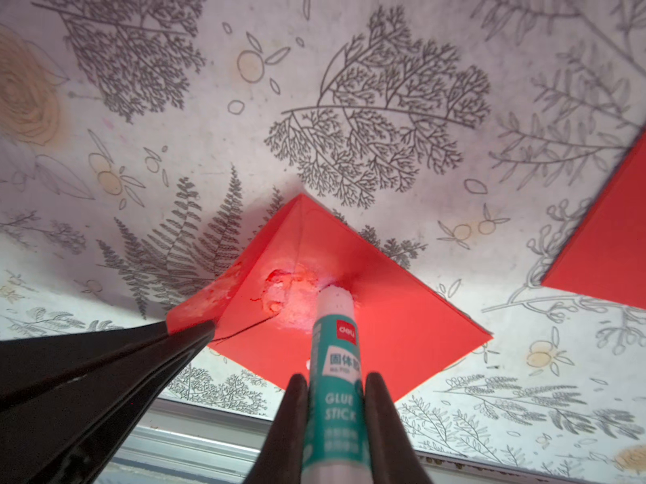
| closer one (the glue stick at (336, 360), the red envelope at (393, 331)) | The glue stick. |
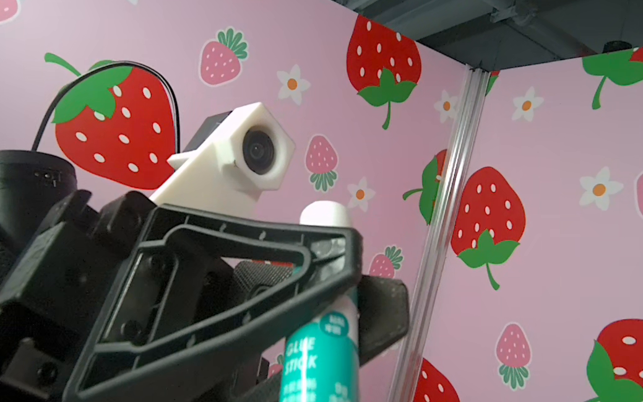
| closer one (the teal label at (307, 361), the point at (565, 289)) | The teal label at (307, 361). |
